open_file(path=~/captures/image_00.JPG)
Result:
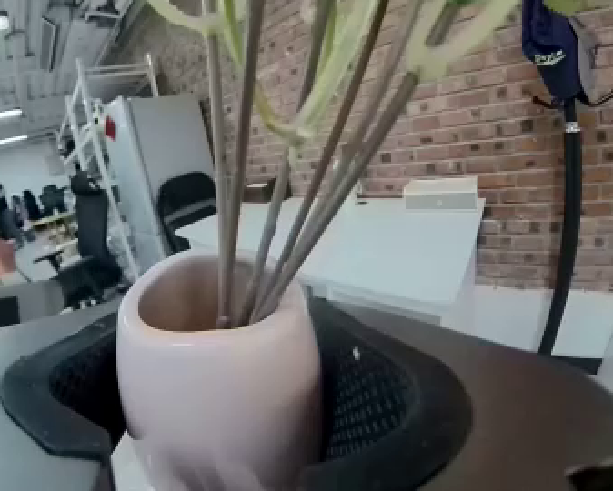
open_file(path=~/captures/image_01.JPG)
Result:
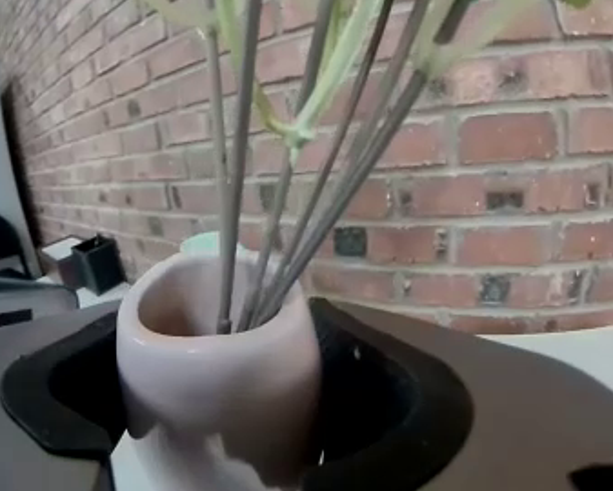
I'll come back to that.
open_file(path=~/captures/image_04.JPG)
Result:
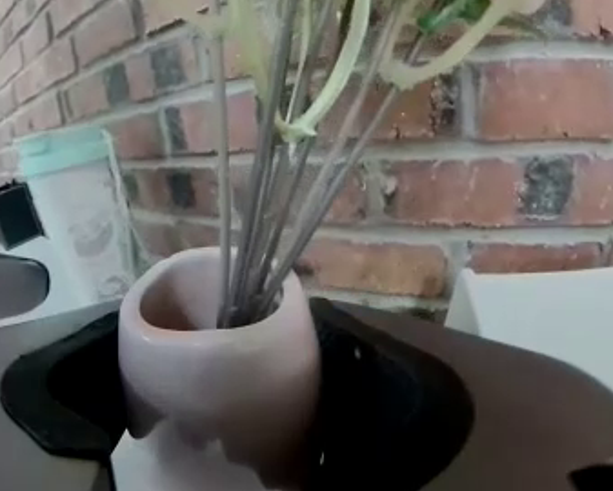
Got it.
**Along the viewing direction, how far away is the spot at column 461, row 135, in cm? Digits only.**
15.6

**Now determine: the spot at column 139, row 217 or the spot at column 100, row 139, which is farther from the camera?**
spot at column 139, row 217

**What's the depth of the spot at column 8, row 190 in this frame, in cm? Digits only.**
30.9

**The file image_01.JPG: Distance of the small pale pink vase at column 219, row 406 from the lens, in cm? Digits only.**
6.1

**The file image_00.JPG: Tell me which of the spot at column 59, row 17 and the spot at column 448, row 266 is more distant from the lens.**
spot at column 59, row 17

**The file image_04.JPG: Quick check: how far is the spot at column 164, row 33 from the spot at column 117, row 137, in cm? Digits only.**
12.7

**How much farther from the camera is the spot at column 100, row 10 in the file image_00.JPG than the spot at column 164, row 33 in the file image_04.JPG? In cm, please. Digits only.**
109.2

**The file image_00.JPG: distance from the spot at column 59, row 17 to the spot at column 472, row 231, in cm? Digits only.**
313.9

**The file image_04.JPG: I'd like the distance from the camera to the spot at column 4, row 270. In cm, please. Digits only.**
7.8

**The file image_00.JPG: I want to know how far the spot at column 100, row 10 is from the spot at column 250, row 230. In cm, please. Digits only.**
225.4

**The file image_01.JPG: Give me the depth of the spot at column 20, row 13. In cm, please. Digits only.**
35.3

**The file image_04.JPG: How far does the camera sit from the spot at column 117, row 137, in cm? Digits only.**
22.4

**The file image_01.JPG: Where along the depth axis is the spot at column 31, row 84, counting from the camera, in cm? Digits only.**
45.9

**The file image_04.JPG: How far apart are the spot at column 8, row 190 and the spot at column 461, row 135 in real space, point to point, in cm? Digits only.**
65.1

